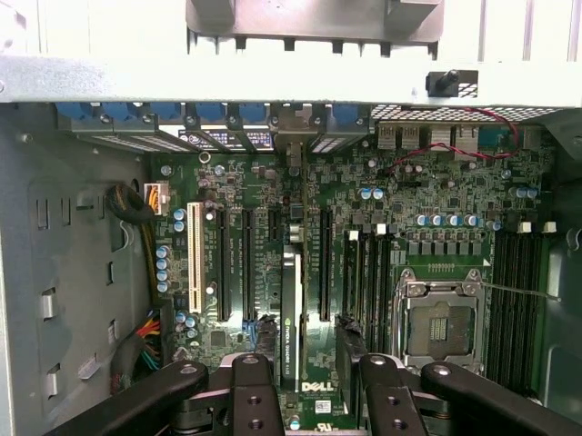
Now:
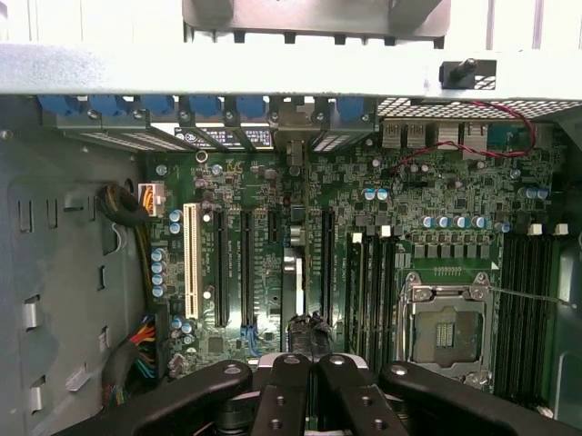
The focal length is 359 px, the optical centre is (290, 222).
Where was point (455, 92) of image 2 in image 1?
[440, 99]
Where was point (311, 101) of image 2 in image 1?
[309, 106]
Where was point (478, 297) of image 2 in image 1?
[470, 293]
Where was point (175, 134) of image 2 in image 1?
[179, 136]
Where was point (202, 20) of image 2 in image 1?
[205, 26]
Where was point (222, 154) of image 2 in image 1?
[224, 155]
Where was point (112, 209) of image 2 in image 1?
[120, 207]
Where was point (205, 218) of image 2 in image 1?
[208, 216]
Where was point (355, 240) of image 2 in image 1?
[351, 237]
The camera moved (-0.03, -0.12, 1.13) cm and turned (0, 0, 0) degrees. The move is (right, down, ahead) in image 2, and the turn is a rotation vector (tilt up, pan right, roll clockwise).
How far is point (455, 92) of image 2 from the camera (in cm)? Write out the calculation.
Same point in image 1: (440, 99)
Lens distortion: small
Without the rotation = (440, 99) rotated by (0, 0, 0) degrees = (440, 99)
Disparity in x = 440 - 455 = -15 px
Pixels from centre = 440 - 290 = 150 px
Depth = (focal length × move right - pixels from centre × move ahead) / disparity = (359 × (-0.03) - 150 × 1.13) / (-15) = (-10.77 - 169.5) / (-15) = -180.27 / (-15) = 12.0 cm
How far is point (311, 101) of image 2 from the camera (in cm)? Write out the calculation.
Same point in image 1: (309, 106)
Lens distortion: small
Without the rotation = (309, 106) rotated by (0, 0, 0) degrees = (309, 106)
Disparity in y = 106 - 101 = 5 px, too small to triangulate
Depth by eye ≈ 16.0 cm
